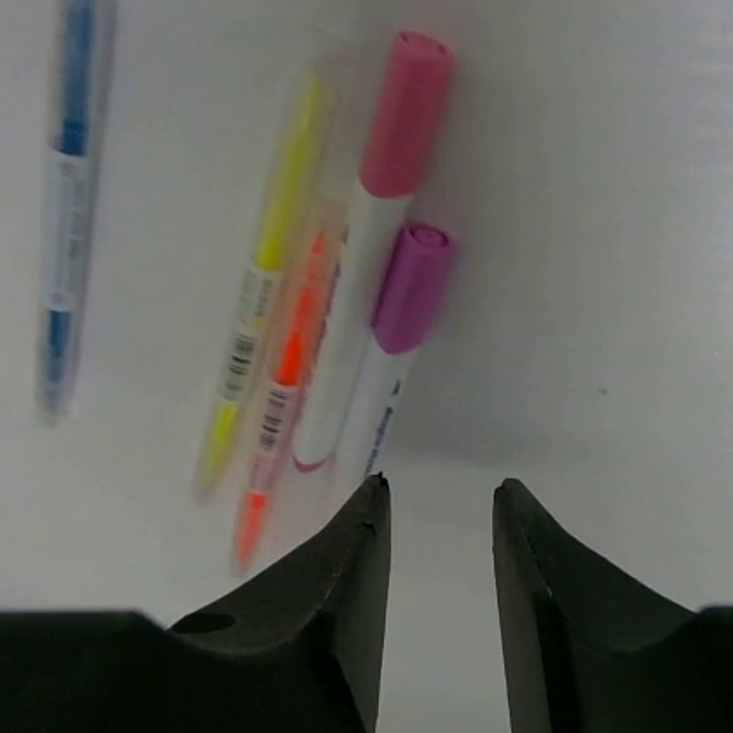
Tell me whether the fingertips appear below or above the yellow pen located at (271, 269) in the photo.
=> below
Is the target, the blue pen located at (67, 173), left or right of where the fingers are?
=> left
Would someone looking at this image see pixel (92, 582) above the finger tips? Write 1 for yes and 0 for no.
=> 0
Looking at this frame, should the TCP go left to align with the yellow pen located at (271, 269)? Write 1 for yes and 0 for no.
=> 1
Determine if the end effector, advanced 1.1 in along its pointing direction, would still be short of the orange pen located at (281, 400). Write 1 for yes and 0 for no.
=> 1
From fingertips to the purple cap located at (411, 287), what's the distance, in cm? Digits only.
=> 4.7
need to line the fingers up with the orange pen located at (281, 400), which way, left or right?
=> left
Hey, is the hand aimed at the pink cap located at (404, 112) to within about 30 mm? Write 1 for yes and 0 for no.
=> 0
